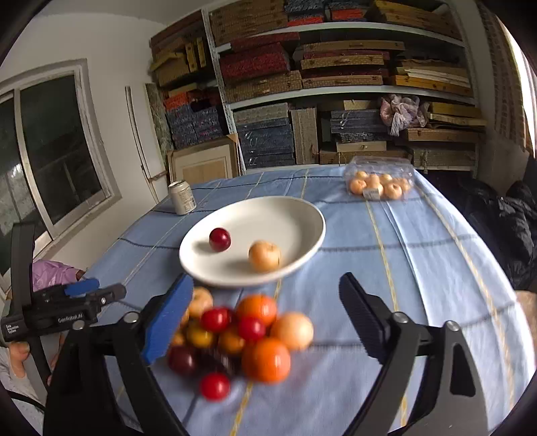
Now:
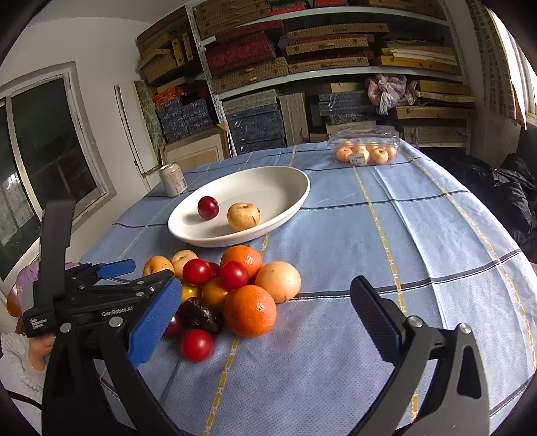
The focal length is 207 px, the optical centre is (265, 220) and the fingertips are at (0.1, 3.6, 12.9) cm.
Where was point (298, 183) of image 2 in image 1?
[313, 222]
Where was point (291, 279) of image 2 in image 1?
[305, 332]
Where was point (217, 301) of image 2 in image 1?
[234, 351]
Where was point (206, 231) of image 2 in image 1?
[219, 268]
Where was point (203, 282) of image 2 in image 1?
[220, 330]
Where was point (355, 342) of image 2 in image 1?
[358, 388]
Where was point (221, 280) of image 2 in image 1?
[239, 331]
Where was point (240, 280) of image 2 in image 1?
[258, 335]
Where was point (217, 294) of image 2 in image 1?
[234, 344]
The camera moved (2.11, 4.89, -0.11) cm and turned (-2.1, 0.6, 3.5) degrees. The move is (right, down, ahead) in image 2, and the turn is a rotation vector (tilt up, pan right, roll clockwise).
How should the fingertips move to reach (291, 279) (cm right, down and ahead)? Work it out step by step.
Same point in image 1: (305, 332)
Lens distortion: too large to triangulate
Estimated depth ≈ 19.3 cm
Right of the camera ≈ 2.5 cm
Down from the camera ≈ 5.7 cm
Offset = (right, down, depth) − fingertips = (2.5, 5.7, 19.3) − (0.1, 3.6, 12.9) = (2.4, 2.1, 6.4) cm
If I closed now, would that point be between the fingertips? no
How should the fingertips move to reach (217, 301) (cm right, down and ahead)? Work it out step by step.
Same point in image 1: (234, 351)
Lens distortion: too large to triangulate
Estimated depth ≈ 18.4 cm
Right of the camera ≈ -4.6 cm
Down from the camera ≈ 7.8 cm
Offset = (right, down, depth) − fingertips = (-4.6, 7.8, 18.4) − (0.1, 3.6, 12.9) = (-4.7, 4.2, 5.5) cm
If I closed now, would that point be between the fingertips? no
